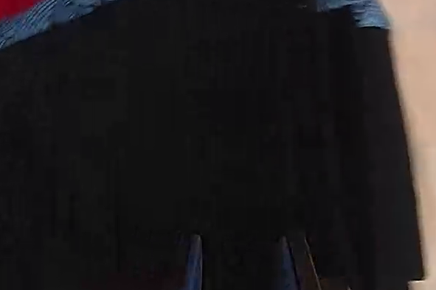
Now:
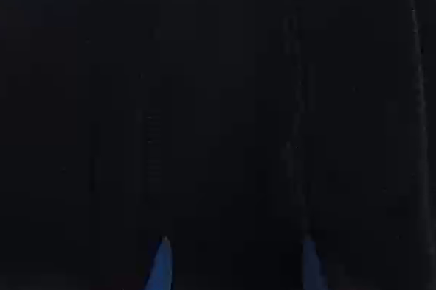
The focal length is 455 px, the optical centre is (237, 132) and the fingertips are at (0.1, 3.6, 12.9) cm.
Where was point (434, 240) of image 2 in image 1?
[350, 259]
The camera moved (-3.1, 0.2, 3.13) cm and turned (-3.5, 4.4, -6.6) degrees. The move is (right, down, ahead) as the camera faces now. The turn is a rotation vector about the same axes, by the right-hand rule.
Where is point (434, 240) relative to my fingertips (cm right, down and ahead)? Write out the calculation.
Same point in image 1: (350, 259)
Lens distortion: too large to triangulate
Depth by eye: about 11.5 cm
Right of the camera: about 5.5 cm
Down from the camera: about 3.0 cm
Offset = (right, down, depth) - fingertips = (5.5, 3.0, 11.5) - (0.1, 3.6, 12.9) = (5.4, -0.6, -1.4) cm
Between the fingers? no
